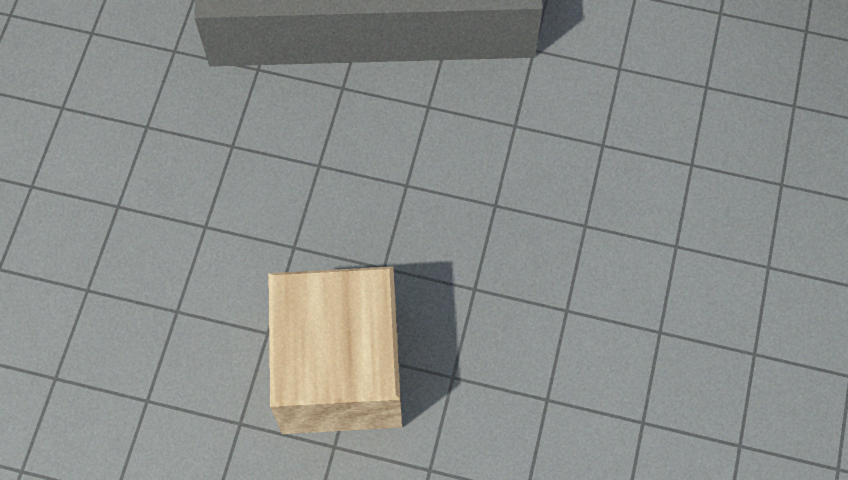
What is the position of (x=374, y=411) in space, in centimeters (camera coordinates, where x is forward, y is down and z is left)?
(34.6, 4.5, 1.3)

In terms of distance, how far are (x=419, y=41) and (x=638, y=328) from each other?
0.108 m

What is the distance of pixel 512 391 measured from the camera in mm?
368

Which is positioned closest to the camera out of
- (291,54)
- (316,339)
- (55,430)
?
(316,339)

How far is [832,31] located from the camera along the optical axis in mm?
412

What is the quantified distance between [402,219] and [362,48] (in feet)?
0.180

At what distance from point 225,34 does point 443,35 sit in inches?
2.55

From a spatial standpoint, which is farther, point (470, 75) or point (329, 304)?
point (470, 75)

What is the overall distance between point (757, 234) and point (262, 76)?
157 millimetres

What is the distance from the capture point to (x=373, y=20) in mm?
385

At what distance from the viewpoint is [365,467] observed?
1.182 ft

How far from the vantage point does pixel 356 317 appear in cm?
34.3

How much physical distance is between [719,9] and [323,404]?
0.183 metres

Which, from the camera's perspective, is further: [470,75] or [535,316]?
[470,75]

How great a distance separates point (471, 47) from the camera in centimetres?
40.1

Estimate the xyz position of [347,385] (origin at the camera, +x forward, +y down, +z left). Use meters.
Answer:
(0.336, 0.037, 0.020)

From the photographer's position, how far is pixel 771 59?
0.408 metres

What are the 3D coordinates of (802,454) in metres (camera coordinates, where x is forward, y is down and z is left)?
(0.362, 0.059, -0.104)

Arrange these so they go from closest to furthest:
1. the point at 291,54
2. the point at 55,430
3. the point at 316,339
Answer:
the point at 316,339
the point at 55,430
the point at 291,54

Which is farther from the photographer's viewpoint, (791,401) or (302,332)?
(791,401)

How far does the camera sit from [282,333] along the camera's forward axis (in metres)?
0.341

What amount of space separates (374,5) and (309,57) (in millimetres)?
32

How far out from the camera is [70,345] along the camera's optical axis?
0.373 m
